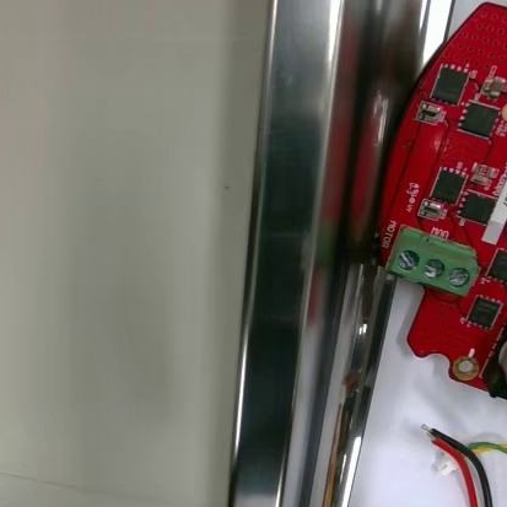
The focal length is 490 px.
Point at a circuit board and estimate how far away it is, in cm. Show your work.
Pixel: (464, 156)
Endpoints: (483, 5), (483, 388)
Size in pixels = 388 - 5 = 383 px
Real size ≈ 7.7 cm
Distance = focal length × real size / size in pixels = 490 × 7.7 / 383 = 9.9 cm
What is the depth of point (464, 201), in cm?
9.8
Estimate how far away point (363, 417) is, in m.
0.122
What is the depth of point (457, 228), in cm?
10.1
